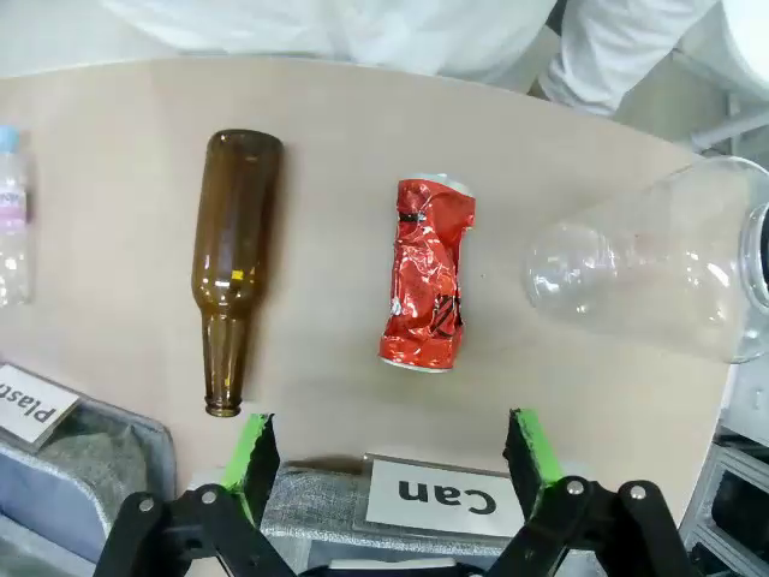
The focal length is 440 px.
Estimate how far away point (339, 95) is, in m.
0.310
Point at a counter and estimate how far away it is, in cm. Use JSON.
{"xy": [335, 155], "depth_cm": 31.2}
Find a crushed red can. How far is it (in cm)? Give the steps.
Pixel: (423, 273)
Endpoints: (417, 368), (439, 181)
Size in pixels = √((439 − 417)² + (368 − 181)²) = 188 px
Real size ≈ 11.7 cm
Depth = focal length × real size / size in pixels = 440 × 11.7 / 188 = 27.4 cm
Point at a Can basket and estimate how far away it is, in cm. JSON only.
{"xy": [314, 495], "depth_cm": 27.0}
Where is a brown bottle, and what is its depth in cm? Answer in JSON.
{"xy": [234, 259], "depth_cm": 27.0}
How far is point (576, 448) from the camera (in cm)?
32.1
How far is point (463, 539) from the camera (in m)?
0.238
